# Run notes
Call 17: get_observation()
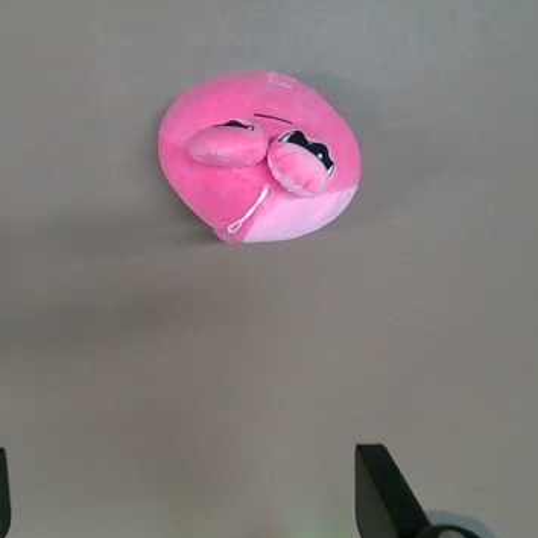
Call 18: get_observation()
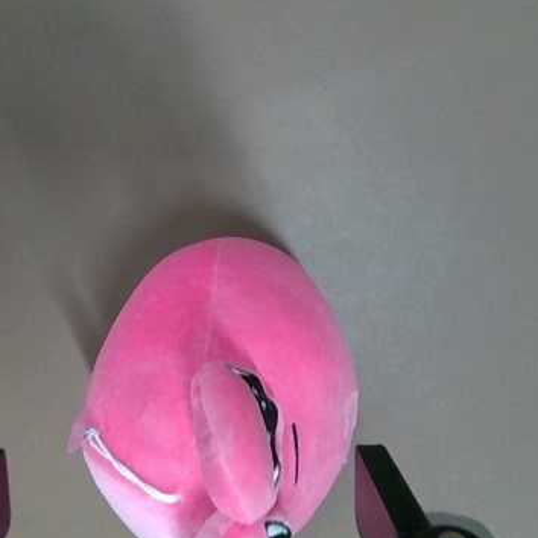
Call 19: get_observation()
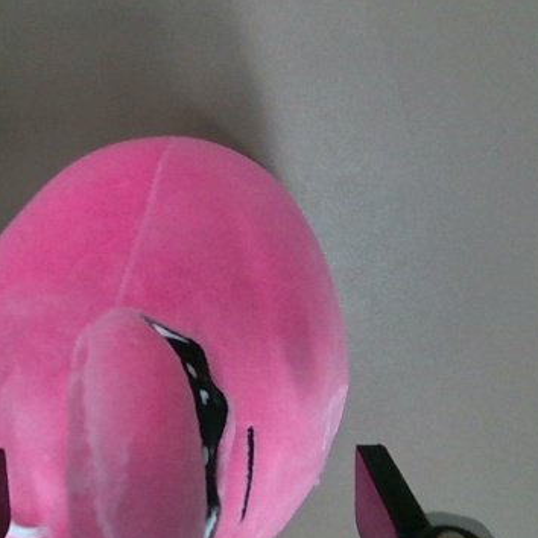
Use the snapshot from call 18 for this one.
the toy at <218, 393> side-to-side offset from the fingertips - 1 cm to the right
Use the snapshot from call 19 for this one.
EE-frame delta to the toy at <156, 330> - 1 cm to the left / 4 cm up / 0 cm back
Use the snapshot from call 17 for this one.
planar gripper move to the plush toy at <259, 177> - 4 cm to the right / 8 cm up
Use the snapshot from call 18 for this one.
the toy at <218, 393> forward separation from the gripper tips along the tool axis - 7 cm
